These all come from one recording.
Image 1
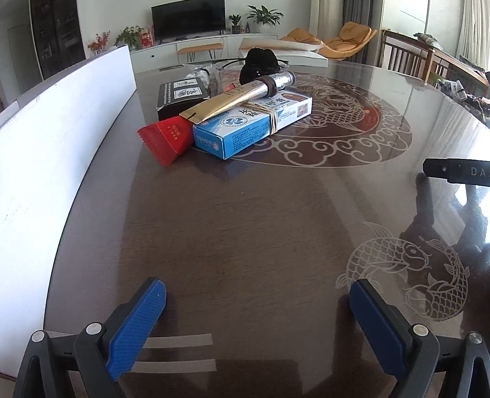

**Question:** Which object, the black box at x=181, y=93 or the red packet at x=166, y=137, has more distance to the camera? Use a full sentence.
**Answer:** For the black box at x=181, y=93 versus the red packet at x=166, y=137, the deeper object is the black box.

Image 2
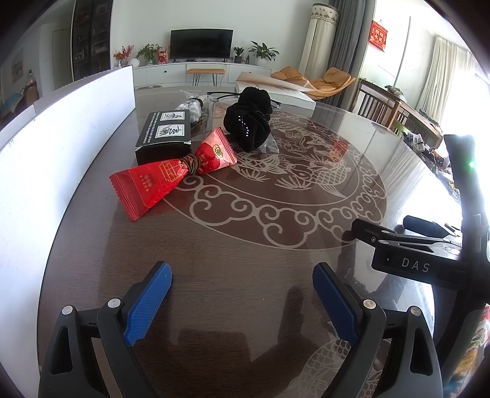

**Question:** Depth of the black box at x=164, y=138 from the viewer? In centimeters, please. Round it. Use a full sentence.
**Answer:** In camera coordinates, the black box at x=164, y=138 has a depth of 17 centimeters.

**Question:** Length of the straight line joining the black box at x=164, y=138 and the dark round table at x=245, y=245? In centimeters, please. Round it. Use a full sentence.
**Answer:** Measured in 3D, the distance from the black box at x=164, y=138 to the dark round table at x=245, y=245 is 13 centimeters.

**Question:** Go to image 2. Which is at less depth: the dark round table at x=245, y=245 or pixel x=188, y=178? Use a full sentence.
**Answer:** In the comparison between the dark round table at x=245, y=245 and pixel x=188, y=178, the closer to the camera is the dark round table at x=245, y=245.

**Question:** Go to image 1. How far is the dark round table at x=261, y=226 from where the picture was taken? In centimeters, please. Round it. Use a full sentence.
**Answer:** The camera's distance to the dark round table at x=261, y=226 comes out to 15 centimeters.

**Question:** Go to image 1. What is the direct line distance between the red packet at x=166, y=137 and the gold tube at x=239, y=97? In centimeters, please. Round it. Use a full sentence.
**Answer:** The Euclidean distance from the red packet at x=166, y=137 to the gold tube at x=239, y=97 measures 8 centimeters.

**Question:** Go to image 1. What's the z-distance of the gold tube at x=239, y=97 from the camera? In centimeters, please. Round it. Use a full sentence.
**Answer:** The z-distance from the camera to the gold tube at x=239, y=97 is 21 centimeters.

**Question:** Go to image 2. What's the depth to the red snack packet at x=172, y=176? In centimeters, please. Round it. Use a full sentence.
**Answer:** In camera coordinates, the red snack packet at x=172, y=176 has a depth of 15 centimeters.

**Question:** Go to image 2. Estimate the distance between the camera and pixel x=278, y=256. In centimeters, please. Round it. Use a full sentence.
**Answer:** Pixel x=278, y=256 has a depth from the camera of 14 centimeters.

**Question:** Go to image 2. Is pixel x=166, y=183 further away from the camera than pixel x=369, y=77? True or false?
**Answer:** false

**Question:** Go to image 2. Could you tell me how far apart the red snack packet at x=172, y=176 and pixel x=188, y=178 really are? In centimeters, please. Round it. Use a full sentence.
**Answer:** A string stretched from the red snack packet at x=172, y=176 to pixel x=188, y=178 would measure 3 centimeters.

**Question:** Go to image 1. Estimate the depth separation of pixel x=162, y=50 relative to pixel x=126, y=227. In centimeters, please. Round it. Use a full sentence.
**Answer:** Pixel x=162, y=50 is farther from the camera than pixel x=126, y=227 by 207 centimeters.

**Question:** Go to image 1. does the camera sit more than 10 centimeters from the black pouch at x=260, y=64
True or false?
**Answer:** true

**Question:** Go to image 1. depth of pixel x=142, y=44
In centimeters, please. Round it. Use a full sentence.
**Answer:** In camera coordinates, pixel x=142, y=44 has a depth of 215 centimeters.

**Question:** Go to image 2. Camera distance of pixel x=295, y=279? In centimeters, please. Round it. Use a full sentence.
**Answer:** Judging by eye, pixel x=295, y=279 is 13 centimeters from the camera.

